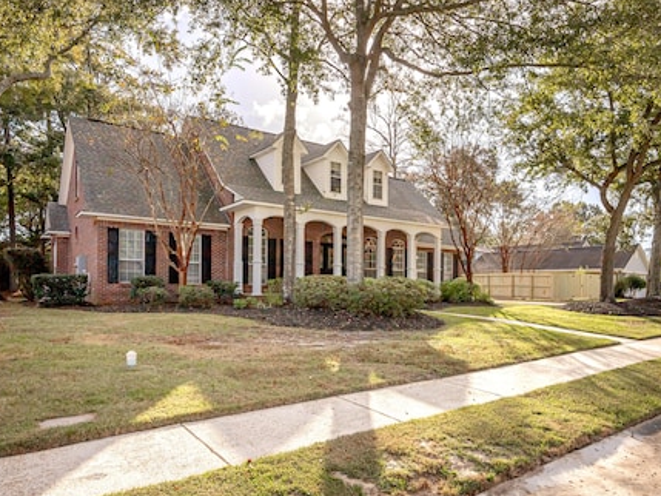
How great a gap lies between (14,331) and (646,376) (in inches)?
417

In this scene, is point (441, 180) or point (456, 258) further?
point (456, 258)

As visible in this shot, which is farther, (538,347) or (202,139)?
(202,139)

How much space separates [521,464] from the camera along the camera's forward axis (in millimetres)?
3430

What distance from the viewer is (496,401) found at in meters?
4.94

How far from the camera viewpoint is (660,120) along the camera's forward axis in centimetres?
1543

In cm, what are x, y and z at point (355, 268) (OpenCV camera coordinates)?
(64, 52, 1133)

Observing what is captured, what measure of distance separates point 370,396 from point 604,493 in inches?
95.8

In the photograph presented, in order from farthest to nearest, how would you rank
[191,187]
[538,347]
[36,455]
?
[191,187]
[538,347]
[36,455]

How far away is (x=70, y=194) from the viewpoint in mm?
18200

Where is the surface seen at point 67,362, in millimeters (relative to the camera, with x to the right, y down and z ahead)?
(-3496, 1530, 6149)

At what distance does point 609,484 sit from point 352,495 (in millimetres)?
1985

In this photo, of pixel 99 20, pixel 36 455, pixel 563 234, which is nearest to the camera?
pixel 36 455

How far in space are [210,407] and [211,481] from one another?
1546mm

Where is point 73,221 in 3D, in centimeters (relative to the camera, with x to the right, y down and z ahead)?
(-978, -103, 1762)

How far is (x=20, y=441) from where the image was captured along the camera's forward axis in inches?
140

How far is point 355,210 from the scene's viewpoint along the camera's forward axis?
11314 millimetres

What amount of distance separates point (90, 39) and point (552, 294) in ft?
85.1

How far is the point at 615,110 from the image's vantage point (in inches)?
610

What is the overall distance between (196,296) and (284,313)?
3.59 m

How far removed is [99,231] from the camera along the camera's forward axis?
1464 cm

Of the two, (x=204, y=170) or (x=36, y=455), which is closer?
(x=36, y=455)

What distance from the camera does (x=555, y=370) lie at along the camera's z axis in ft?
21.7
